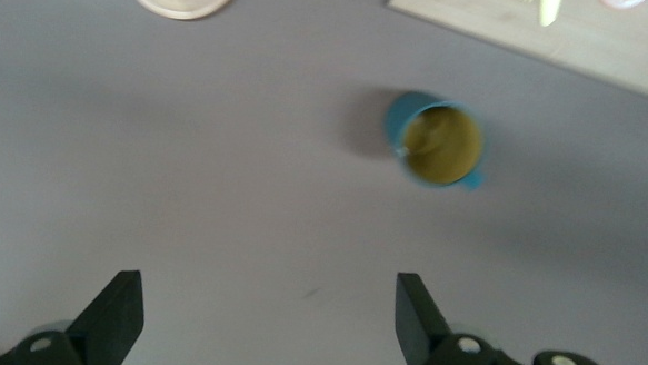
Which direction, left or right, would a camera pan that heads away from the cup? Left
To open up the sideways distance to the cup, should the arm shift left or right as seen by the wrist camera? Left
